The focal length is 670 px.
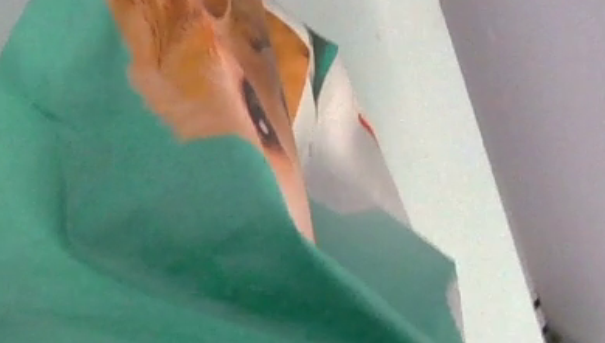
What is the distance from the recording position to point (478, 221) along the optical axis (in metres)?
0.645

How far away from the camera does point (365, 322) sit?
8.5 cm

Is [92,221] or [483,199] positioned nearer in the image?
[92,221]

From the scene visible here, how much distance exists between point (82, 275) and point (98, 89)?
4.0 centimetres

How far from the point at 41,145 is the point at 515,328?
627 millimetres

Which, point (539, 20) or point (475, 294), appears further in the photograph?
point (539, 20)

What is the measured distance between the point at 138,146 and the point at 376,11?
1.691 feet

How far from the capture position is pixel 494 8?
719 millimetres

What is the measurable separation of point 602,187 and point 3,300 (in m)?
0.701

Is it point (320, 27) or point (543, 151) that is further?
point (543, 151)

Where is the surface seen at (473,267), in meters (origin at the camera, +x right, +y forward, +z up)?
(0.153, 0.626, -0.089)

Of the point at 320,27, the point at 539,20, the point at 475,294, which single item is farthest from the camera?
the point at 539,20

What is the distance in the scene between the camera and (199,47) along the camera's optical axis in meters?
0.121

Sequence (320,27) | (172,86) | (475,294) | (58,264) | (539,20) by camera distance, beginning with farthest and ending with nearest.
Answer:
(539,20), (475,294), (320,27), (172,86), (58,264)

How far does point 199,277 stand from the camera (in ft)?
0.283

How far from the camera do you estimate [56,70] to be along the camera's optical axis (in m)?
0.112

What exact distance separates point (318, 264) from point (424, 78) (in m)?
0.555

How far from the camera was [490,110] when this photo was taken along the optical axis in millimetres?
750

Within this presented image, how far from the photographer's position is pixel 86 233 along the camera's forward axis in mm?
89

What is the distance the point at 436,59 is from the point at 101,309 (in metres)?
0.593

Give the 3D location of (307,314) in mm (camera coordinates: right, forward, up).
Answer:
(1, 85, -18)

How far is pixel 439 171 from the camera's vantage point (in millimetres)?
617

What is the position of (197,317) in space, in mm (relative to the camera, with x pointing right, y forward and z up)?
(-13, 81, -18)
